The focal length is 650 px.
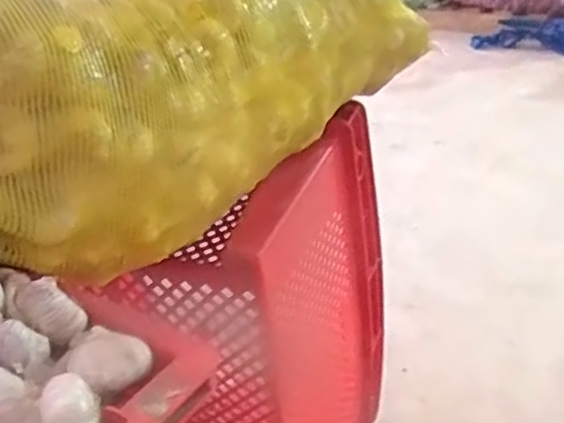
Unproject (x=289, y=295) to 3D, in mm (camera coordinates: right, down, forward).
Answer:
(7, 93, 721)

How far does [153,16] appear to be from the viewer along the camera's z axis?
0.524m

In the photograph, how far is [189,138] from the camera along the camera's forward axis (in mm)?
530

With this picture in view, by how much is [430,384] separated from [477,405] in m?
0.089

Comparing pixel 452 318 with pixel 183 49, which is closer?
pixel 183 49

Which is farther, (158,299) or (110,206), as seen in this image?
(158,299)

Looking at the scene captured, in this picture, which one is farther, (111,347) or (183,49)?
(183,49)

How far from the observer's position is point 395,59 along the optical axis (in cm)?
79.9

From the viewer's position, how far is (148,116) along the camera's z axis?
0.489 m

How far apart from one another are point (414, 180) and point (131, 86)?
5.088ft

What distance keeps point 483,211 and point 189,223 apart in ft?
4.278

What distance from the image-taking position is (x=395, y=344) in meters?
1.319

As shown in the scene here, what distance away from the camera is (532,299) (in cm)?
139.4

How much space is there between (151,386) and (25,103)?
20.6 centimetres

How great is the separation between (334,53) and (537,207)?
1.182 metres

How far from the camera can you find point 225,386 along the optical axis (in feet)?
2.423

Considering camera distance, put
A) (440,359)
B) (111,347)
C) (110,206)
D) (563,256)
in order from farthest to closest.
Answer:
1. (563,256)
2. (440,359)
3. (110,206)
4. (111,347)

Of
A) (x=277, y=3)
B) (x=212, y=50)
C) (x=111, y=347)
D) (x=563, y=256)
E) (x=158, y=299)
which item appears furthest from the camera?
(x=563, y=256)

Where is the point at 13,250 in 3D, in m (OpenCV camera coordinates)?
(-0.206, 0.030, 0.479)

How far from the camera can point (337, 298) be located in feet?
2.780

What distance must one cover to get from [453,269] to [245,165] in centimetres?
99.5

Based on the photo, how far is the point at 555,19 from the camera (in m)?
2.692

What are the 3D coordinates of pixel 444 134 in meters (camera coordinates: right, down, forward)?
(0.517, -0.245, 2.184)
